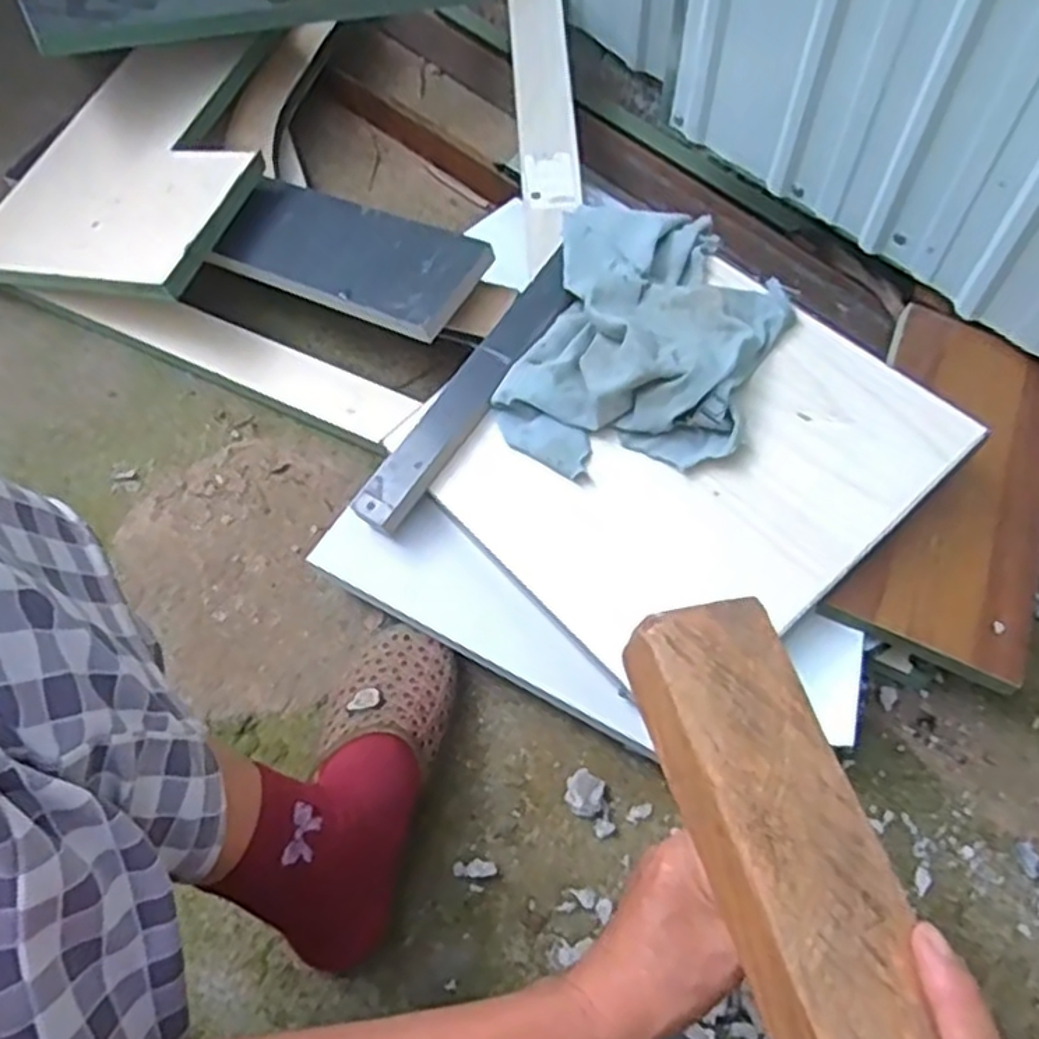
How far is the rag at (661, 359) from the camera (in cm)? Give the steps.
Endpoints: (684, 214), (572, 481)
True size ≈ 20.3 cm
Size in the image = sqrt((684 - 572)^2 + (481 - 214)^2) = 290 px
Focal length ≈ 880 px
Depth = focal length * true size / size in the image = 880 * 20.3 / 290 = 61.6 cm
